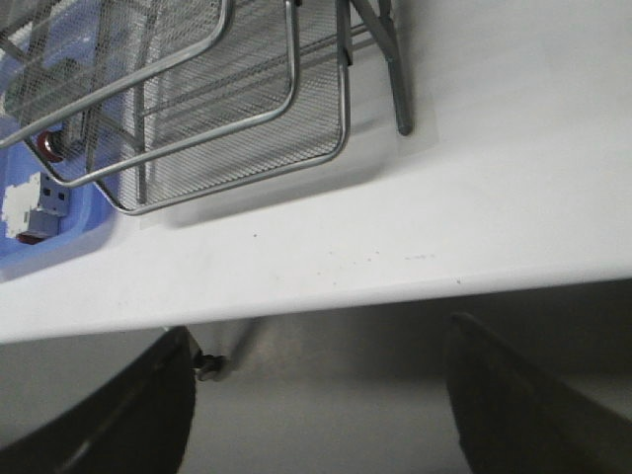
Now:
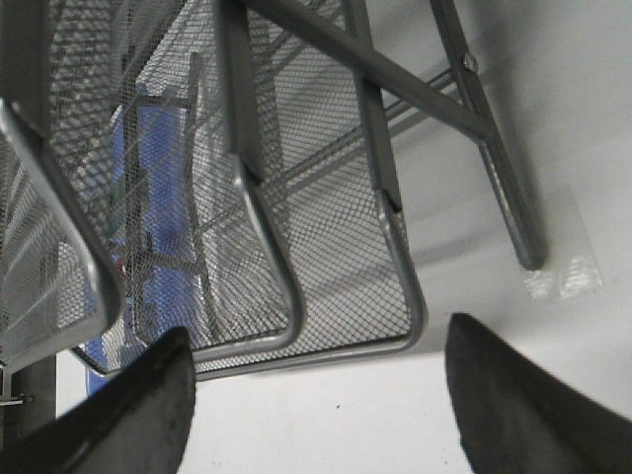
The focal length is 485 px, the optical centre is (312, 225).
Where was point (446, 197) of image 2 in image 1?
[360, 98]
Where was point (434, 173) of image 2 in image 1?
[355, 83]
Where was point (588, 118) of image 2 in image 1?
[447, 58]
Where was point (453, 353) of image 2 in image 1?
on the gripper
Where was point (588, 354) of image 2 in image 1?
[424, 179]
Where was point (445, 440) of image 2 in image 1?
[335, 242]
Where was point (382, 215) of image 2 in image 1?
[340, 65]
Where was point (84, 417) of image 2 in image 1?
on the gripper
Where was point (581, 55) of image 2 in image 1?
[449, 26]
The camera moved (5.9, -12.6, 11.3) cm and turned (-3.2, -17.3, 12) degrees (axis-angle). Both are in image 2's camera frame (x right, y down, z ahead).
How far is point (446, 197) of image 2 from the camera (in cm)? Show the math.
Same point in image 1: (360, 98)
Lens distortion: small
Corrected for the turn = (360, 98) rotated by (3.2, 17.3, -12) degrees = (484, 34)
Shift in y = 34 - 197 = -163 px
Pixels from centre = 34 - 225 = -191 px
Depth = (focal length * move down - pixels from centre * move ahead) / shift = (485 * (-12.6) - (-191) * 11.3) / (-163) = (-6111 - (-2158.3)) / (-163) = -3952.7 / (-163) = 24.2 cm
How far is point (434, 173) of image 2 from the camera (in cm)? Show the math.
Same point in image 1: (355, 83)
Lens distortion: small
Corrected for the turn = (355, 83) rotated by (3.2, 17.3, -12) degrees = (475, 20)
Shift in y = 20 - 173 = -153 px
Pixels from centre = 20 - 225 = -205 px
Depth = (focal length * move down - pixels from centre * move ahead) / shift = (485 * (-12.6) - (-205) * 11.3) / (-153) = (-6111 - (-2316.5)) / (-153) = -3794.5 / (-153) = 24.8 cm
